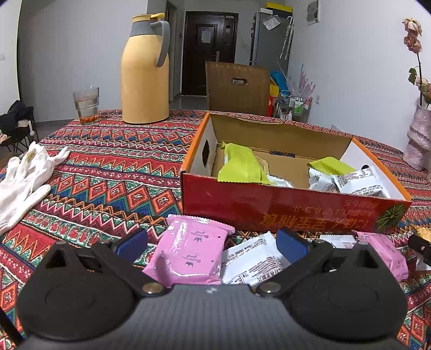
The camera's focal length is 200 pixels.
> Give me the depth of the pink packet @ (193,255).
It's 16.7 cm away.
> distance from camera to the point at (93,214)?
Somewhere near 22.3 cm.
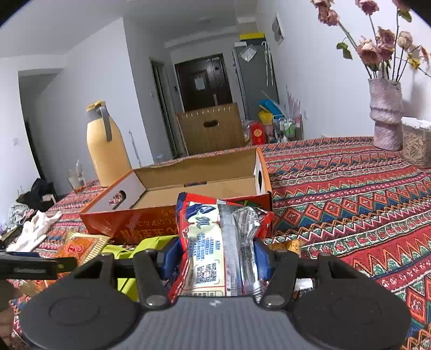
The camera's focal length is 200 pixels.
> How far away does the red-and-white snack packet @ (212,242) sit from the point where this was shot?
12.1 cm.
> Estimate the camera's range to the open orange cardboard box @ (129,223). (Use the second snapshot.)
It's roughly 28.3 cm from the lens.
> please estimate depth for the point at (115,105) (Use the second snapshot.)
Close to 249.7 cm.
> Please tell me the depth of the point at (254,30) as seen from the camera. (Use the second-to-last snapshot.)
Close to 229.2 cm.
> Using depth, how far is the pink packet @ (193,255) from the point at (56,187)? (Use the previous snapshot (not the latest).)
Around 26.1 cm.
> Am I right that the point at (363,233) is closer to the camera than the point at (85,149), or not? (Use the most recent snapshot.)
yes
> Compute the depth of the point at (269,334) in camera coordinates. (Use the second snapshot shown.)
Depth: 4.2 cm.
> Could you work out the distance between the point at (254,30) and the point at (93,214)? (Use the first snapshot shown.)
That's roughly 312.3 cm.
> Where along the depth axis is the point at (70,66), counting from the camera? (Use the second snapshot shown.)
Roughly 215.4 cm.
